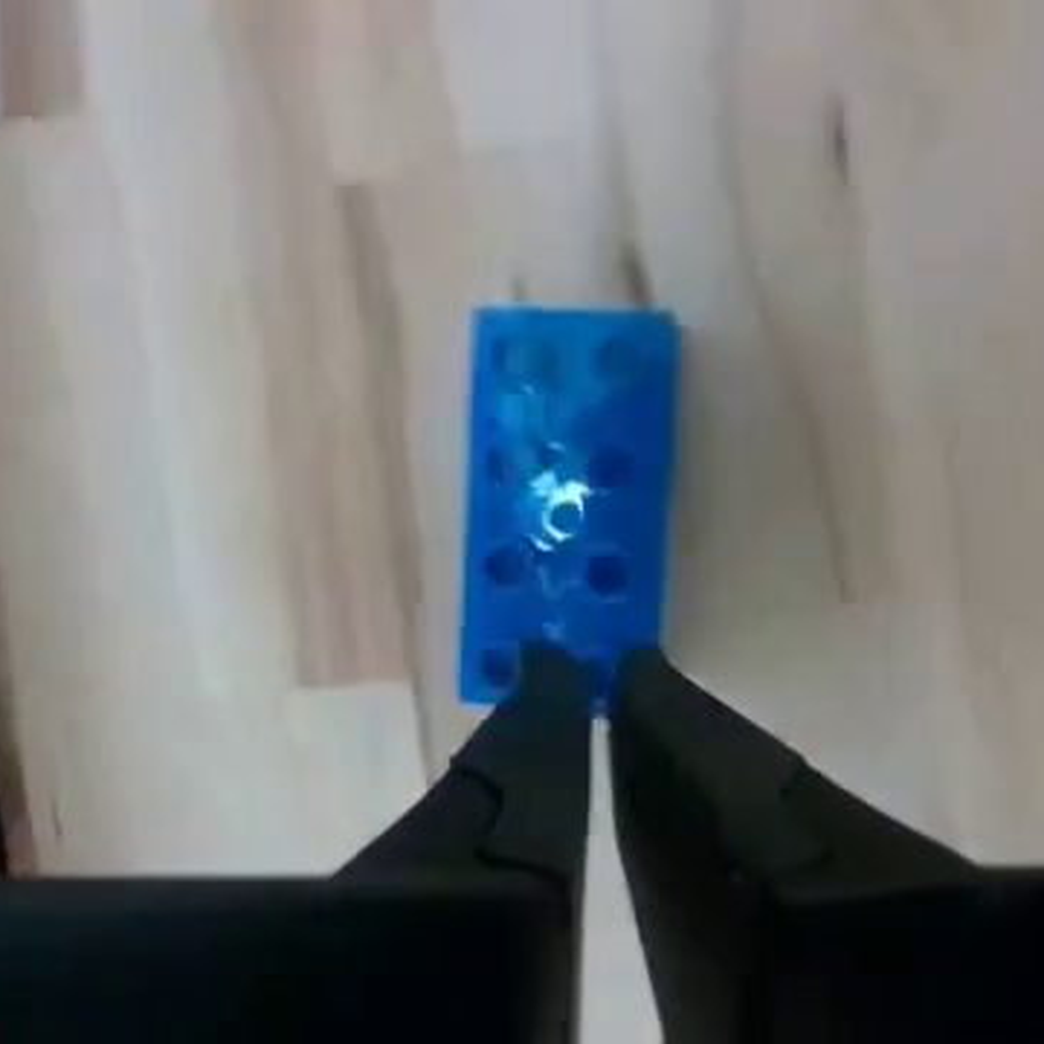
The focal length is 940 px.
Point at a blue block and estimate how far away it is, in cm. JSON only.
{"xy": [569, 366], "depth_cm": 14.5}
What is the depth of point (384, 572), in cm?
17.6
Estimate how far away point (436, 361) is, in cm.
17.0
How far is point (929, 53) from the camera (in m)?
0.148
